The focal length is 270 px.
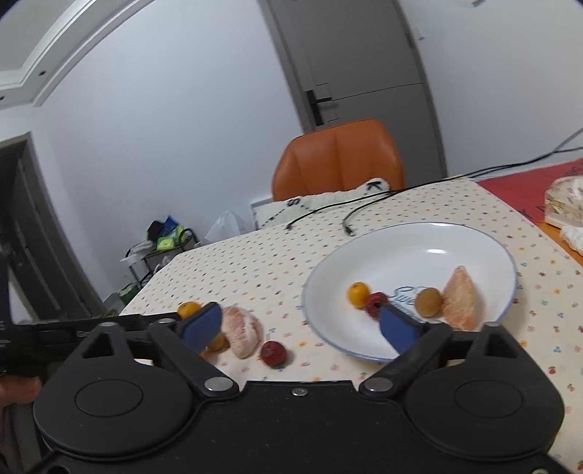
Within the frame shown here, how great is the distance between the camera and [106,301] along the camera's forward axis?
2.250 metres

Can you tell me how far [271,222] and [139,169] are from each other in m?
1.550

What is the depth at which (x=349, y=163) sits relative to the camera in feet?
2.939

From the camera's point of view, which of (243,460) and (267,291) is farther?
(267,291)

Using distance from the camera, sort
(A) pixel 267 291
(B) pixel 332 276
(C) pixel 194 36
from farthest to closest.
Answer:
(C) pixel 194 36 > (A) pixel 267 291 > (B) pixel 332 276

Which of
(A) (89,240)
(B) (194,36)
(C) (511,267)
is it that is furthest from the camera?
(A) (89,240)

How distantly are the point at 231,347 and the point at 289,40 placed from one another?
1.766 meters

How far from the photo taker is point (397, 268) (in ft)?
0.984

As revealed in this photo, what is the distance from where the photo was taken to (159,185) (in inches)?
73.13

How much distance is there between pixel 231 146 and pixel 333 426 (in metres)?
1.857

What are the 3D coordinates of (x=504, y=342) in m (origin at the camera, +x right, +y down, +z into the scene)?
(0.068, 0.034, 0.066)

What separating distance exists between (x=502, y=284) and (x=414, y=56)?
69.95 inches

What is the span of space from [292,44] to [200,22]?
0.694 meters

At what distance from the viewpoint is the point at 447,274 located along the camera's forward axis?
0.846ft

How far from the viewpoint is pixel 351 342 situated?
0.220 m

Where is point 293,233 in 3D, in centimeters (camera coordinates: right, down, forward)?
(-1.2, -1.5, 52.8)

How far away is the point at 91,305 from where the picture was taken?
216.4 cm

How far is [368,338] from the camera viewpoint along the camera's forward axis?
0.227 metres

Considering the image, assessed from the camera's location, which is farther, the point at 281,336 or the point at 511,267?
the point at 281,336

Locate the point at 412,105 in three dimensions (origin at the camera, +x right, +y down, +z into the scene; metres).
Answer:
(0.726, -0.872, 1.490)

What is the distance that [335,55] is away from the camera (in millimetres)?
1403

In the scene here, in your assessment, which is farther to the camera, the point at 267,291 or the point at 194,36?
the point at 194,36

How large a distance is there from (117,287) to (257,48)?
252.2 centimetres
